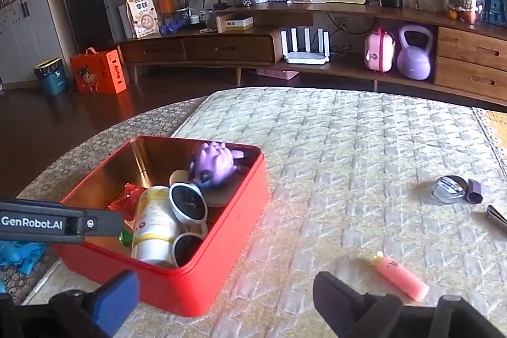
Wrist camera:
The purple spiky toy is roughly 4 centimeters across.
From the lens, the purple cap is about 33 centimeters away.
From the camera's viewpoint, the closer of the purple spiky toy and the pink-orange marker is the pink-orange marker.
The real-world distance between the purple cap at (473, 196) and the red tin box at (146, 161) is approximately 42 centimeters.
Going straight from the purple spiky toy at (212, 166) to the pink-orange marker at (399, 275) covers 21 centimeters.
